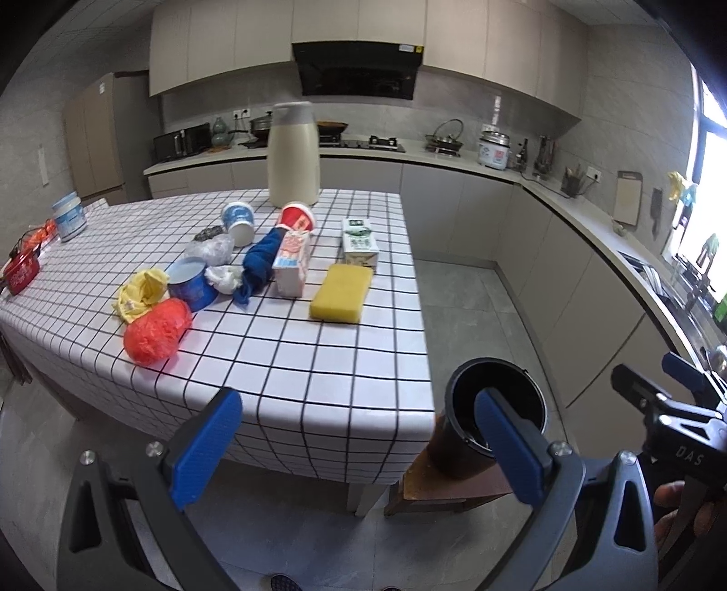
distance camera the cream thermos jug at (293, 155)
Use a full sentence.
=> The distance between the camera and the cream thermos jug at (293, 155) comes out to 54.3 cm.
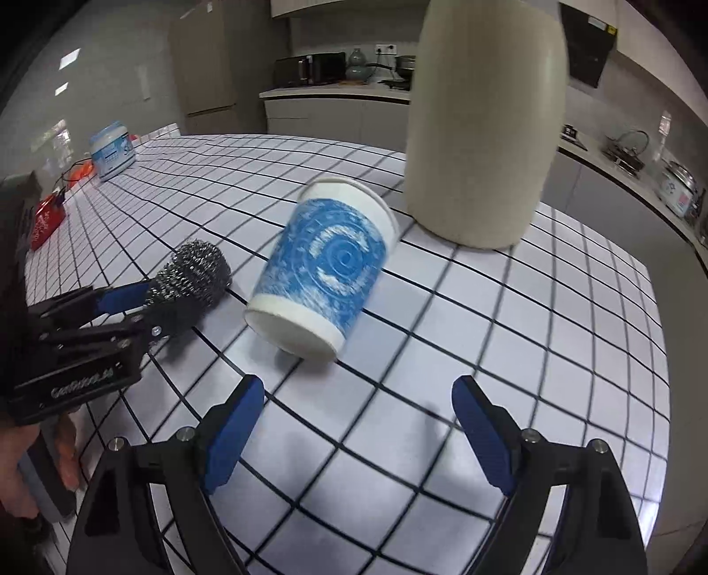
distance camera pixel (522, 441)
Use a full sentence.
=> The distance between the camera and pixel (522, 441) comes out to 6.5 cm.
